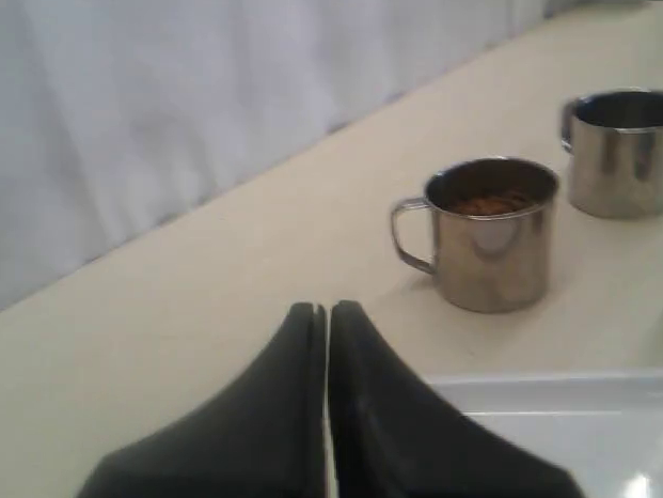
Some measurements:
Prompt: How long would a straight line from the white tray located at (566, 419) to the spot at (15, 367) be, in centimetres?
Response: approx. 42.2 cm

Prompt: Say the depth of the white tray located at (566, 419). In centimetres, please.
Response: approx. 29.7 cm

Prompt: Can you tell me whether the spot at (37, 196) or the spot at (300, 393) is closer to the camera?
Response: the spot at (300, 393)

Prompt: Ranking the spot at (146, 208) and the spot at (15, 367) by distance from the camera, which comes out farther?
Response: the spot at (146, 208)

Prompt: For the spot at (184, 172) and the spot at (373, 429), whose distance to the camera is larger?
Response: the spot at (184, 172)

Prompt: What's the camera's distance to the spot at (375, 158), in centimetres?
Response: approx. 64.8 cm

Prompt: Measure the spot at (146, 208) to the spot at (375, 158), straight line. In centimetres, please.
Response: approx. 27.6 cm

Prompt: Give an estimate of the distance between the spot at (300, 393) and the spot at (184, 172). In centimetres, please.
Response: approx. 56.3 cm

